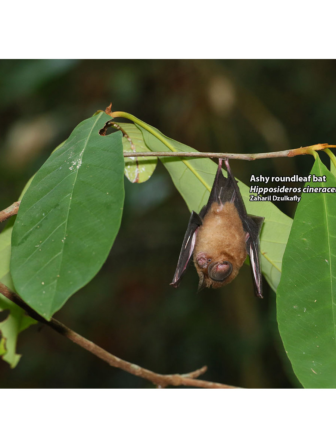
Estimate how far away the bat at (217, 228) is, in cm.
85.3
